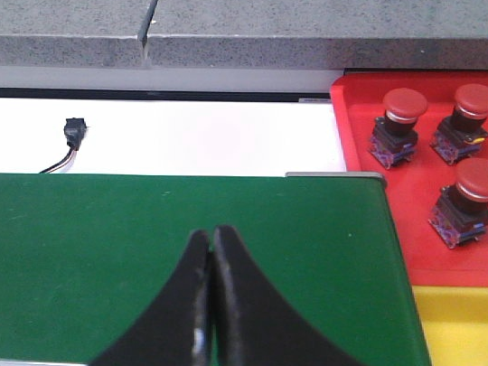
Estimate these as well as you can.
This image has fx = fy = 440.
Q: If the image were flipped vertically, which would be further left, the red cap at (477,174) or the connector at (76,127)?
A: the connector
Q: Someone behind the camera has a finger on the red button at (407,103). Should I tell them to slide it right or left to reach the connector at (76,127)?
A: left
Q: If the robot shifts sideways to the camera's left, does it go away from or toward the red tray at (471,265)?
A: away from
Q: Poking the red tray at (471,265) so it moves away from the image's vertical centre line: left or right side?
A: left
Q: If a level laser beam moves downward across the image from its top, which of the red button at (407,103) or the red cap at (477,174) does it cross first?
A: the red button
